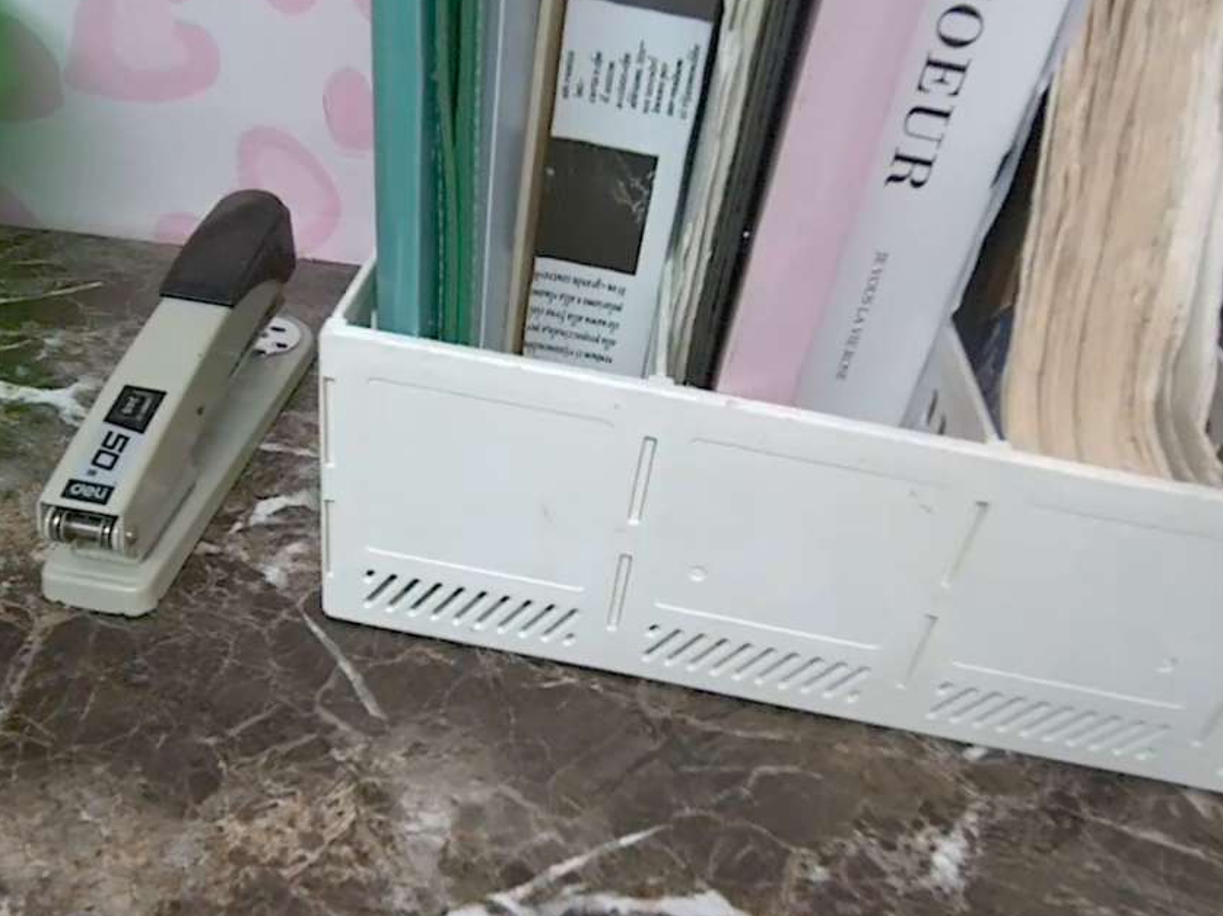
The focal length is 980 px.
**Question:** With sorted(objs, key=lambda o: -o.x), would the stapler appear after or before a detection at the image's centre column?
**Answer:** after

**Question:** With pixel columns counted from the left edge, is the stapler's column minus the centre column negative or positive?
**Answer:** negative

